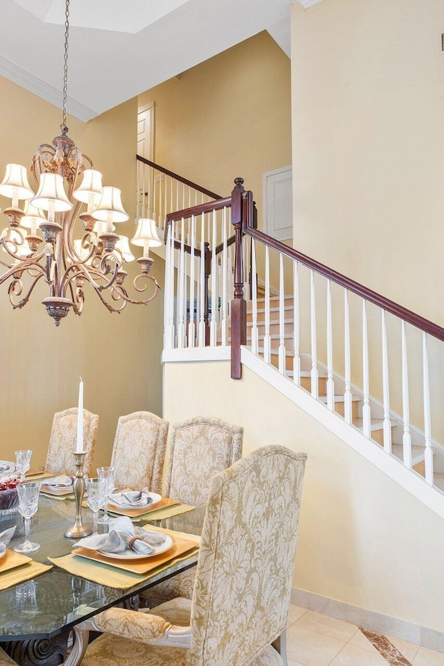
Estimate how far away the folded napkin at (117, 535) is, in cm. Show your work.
Opposite edges: (74, 545), (172, 540)
Real size ≈ 32.9 cm
Size in the image = √((172 − 74)² + (545 − 540)²) = 98 px
Focal length ≈ 450 px
Depth = focal length × real size ÷ size in the image = 450 × 32.9 ÷ 98 = 151.1 cm
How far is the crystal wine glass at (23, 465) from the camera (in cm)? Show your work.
Opposite edges: (23, 450), (23, 480)
Real size ≈ 14.3 cm
Size in the image = 480 − 450 = 30 px
Depth = focal length × real size ÷ size in the image = 450 × 14.3 ÷ 30 = 214.5 cm
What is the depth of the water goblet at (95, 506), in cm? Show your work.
Opposite edges: (92, 478), (96, 532)
Real size ≈ 19.5 cm
Size in the image = √((96 − 92)² + (532 − 478)²) = 54 px
Depth = focal length × real size ÷ size in the image = 450 × 19.5 ÷ 54 = 162.5 cm
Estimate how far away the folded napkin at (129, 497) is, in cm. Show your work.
Opposite edges: (109, 503), (152, 496)
Real size ≈ 19.2 cm
Size in the image = √((152 − 109)² + (503 − 496)²) = 44 px
Depth = focal length × real size ÷ size in the image = 450 × 19.2 ÷ 44 = 196.4 cm
